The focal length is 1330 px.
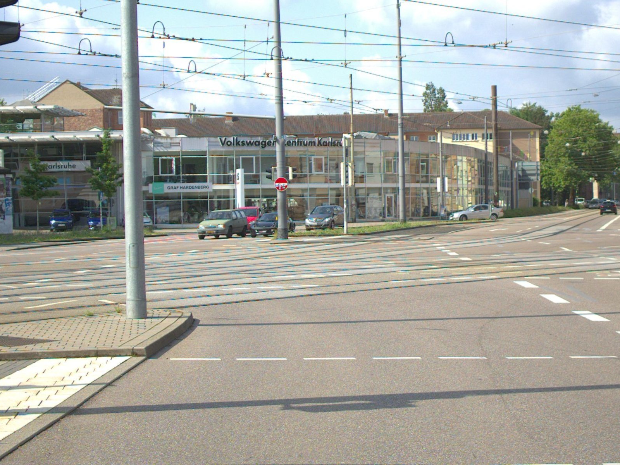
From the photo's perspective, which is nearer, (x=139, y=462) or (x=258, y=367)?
(x=139, y=462)

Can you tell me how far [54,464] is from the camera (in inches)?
316

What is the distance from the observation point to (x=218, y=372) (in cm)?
1255

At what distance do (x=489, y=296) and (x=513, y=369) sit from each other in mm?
9313

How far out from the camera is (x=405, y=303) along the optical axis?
21065 millimetres

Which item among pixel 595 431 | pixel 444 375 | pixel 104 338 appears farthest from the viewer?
pixel 104 338

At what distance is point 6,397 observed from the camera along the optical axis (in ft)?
35.3

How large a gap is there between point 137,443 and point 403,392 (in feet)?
10.3

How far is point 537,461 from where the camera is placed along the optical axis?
26.6ft

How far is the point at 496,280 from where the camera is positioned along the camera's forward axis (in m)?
26.1

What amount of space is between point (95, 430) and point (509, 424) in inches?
116

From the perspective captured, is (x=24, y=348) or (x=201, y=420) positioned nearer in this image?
(x=201, y=420)

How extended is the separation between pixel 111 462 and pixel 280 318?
1039 cm

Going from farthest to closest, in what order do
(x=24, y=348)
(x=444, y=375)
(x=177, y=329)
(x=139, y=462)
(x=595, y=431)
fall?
(x=177, y=329), (x=24, y=348), (x=444, y=375), (x=595, y=431), (x=139, y=462)

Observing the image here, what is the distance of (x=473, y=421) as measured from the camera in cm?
977

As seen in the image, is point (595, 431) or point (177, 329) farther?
point (177, 329)

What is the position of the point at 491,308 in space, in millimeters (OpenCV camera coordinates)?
(2766, 1148, 20186)

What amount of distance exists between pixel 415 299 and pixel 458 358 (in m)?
7.92

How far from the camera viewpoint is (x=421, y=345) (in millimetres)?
15150

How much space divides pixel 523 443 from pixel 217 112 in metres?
50.9

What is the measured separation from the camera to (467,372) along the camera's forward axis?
41.7ft

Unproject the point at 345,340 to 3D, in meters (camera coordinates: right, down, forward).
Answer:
(0.42, 1.27, 15.84)

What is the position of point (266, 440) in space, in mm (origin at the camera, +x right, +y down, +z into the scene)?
(-295, 1386, 8940)
